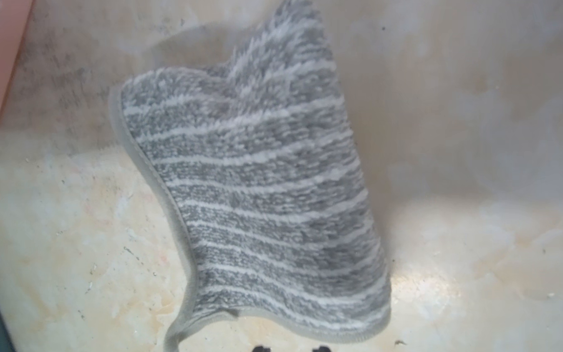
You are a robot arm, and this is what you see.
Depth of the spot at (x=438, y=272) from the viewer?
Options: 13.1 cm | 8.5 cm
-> 13.1 cm
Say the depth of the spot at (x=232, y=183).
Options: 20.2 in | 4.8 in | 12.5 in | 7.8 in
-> 4.8 in
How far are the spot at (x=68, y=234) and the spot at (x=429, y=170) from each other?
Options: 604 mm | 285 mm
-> 285 mm
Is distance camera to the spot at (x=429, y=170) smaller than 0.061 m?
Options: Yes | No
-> No
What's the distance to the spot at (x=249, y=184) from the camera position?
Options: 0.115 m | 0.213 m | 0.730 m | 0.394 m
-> 0.115 m
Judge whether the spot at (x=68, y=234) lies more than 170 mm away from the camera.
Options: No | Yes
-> Yes
